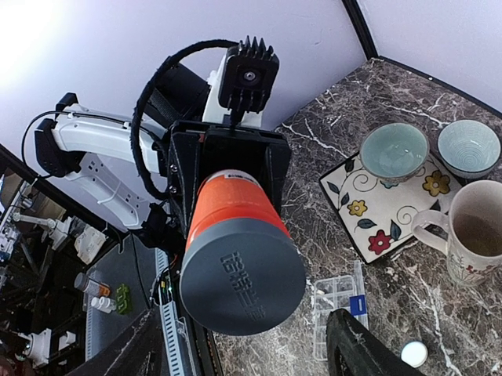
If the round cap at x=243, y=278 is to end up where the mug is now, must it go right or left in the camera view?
right
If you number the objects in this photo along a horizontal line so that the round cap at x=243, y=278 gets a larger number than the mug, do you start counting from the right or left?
right
